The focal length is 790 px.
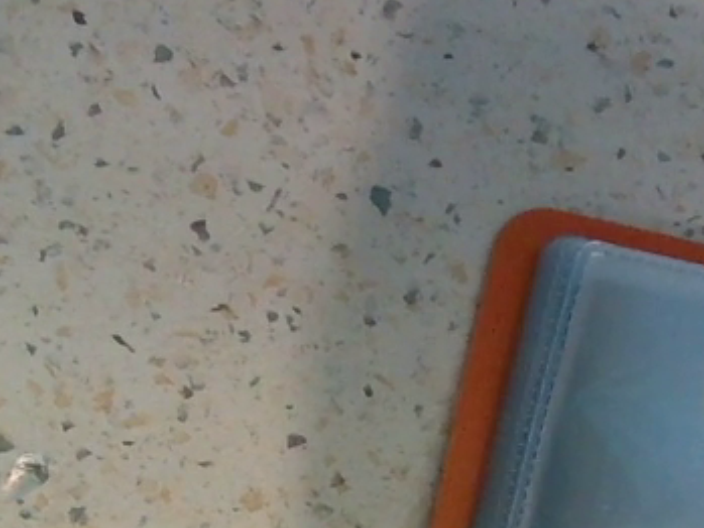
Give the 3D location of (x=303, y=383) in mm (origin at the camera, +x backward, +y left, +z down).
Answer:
(-123, 7, 19)

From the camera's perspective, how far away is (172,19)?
121 millimetres

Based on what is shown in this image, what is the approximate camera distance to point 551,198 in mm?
124

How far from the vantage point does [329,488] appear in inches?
4.83

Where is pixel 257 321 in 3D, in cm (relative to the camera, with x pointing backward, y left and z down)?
(-12.2, 1.4, 0.9)

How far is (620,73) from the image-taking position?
0.125 metres

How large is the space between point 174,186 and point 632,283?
7.0cm

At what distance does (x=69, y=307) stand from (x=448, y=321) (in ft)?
0.190

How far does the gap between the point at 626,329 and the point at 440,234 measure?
3.2 centimetres

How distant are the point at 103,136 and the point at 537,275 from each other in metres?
0.069

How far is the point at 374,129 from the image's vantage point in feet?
0.403

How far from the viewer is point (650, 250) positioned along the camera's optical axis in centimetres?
12.3

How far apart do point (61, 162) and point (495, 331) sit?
7.1 cm

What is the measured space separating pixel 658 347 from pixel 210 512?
0.073 m

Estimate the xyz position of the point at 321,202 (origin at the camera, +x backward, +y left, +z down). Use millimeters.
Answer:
(-122, 4, -9)

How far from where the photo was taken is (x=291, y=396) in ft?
0.402

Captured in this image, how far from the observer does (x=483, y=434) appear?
0.401 feet

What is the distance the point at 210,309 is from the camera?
0.122 m
